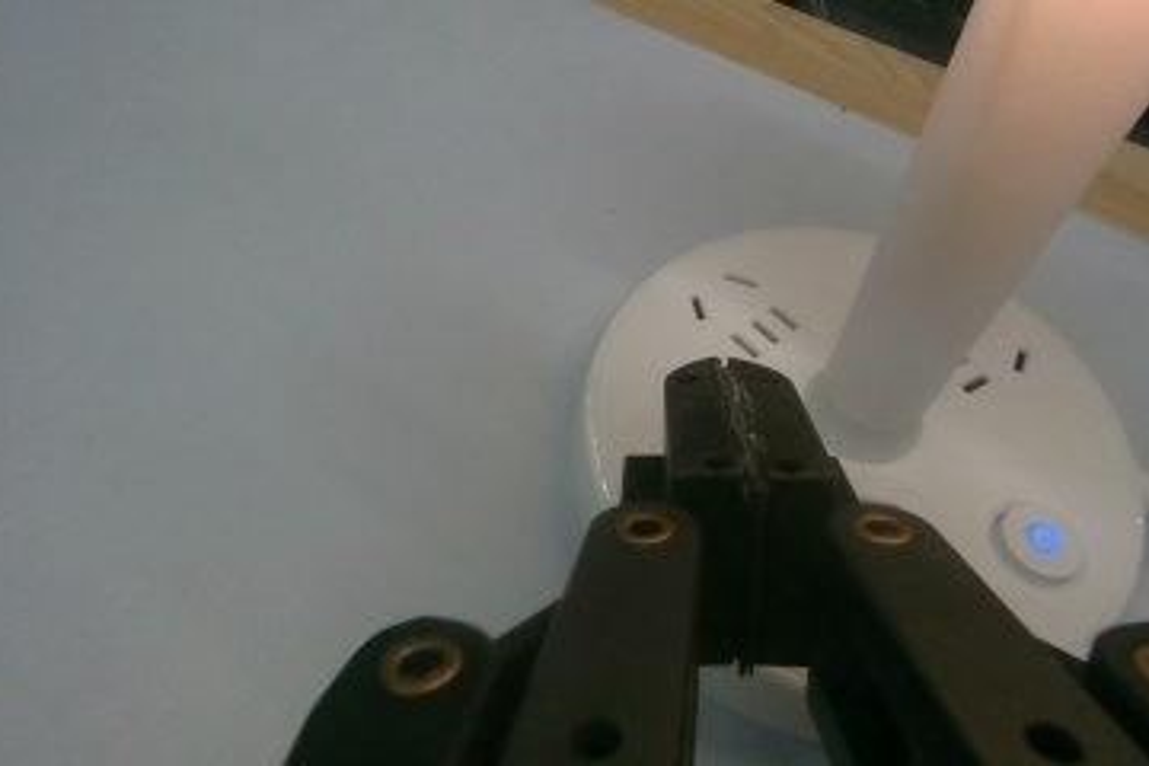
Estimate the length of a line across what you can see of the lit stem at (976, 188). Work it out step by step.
Physical size: about 2.1 cm
Edge pixels: (917, 146), (1050, 240)
Size in the image = sqrt((1050 - 917)^2 + (240 - 146)^2) = 163 px
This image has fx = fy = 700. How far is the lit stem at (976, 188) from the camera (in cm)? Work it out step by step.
Depth = focal length * physical size / size in the image = 700 * 2.1 / 163 = 9.0 cm
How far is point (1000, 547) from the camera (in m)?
0.126
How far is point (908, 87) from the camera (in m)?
0.312
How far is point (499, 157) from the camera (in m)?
0.229
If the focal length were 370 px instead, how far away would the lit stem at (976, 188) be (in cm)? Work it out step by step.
Depth = focal length * physical size / size in the image = 370 * 2.1 / 163 = 4.8 cm
